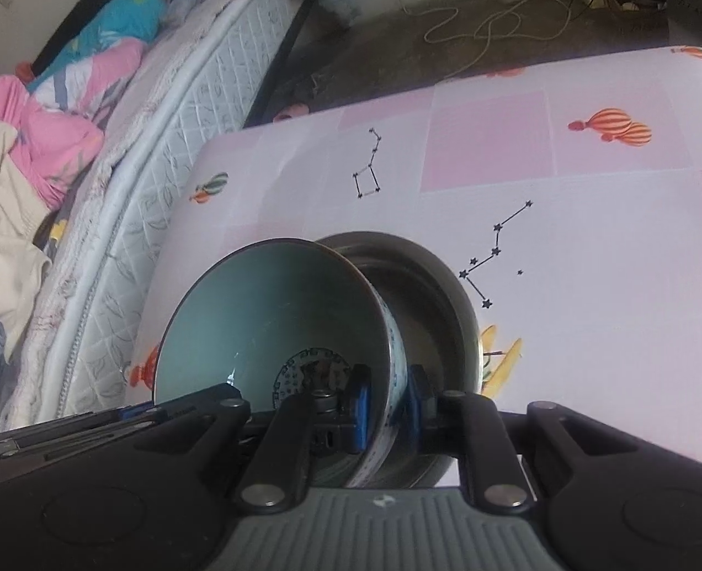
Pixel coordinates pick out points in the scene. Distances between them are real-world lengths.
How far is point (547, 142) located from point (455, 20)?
121.7 cm

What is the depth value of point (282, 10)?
108.2 cm

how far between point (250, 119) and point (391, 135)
74.6 cm

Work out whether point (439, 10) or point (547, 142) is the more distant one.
point (439, 10)

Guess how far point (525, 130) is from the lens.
27.3 cm

